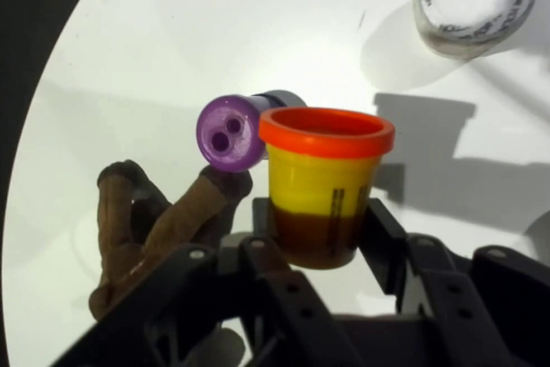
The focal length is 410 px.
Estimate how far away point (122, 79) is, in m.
0.330
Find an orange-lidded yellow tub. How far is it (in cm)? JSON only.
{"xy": [323, 179], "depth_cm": 14.0}
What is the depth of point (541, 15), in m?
0.212
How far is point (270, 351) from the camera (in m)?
0.087
